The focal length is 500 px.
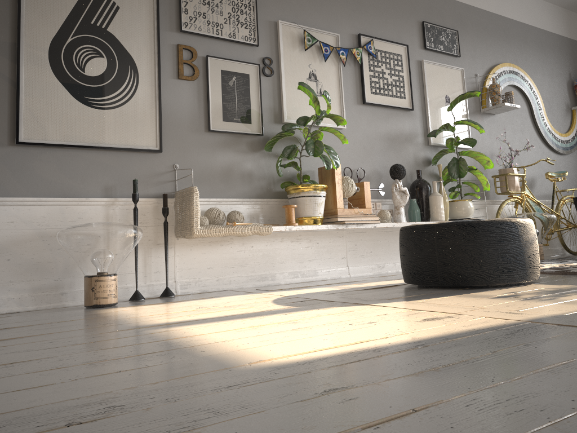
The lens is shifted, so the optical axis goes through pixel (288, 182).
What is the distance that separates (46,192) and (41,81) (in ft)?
2.06

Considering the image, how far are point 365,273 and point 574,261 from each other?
1.62 metres

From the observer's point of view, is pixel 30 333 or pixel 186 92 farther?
pixel 186 92

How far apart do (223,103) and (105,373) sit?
2.49 meters

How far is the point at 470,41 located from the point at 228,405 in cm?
500

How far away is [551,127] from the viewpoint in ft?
18.4

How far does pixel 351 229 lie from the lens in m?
3.78

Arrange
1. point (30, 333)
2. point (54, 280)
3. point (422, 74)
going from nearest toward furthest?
point (30, 333)
point (54, 280)
point (422, 74)

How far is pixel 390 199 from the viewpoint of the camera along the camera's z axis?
4.18 m

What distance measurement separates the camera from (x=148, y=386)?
3.27 feet

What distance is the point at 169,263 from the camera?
121 inches

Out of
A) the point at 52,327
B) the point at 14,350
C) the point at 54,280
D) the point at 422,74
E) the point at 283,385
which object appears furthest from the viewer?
the point at 422,74

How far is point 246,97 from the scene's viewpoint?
3521 mm

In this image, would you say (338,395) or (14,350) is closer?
(338,395)

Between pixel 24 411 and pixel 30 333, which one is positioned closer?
pixel 24 411

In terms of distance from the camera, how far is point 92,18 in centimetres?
301

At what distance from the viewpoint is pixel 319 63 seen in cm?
393

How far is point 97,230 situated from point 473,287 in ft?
6.22

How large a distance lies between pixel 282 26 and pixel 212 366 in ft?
10.1

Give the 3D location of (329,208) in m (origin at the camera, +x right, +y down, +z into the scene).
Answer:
(0.30, 0.19, 3.59)

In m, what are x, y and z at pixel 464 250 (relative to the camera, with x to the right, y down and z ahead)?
(0.87, 0.34, 2.48)

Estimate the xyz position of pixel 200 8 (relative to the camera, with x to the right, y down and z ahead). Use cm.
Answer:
(-60, -119, 342)

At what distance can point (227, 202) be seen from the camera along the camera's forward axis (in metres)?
3.34
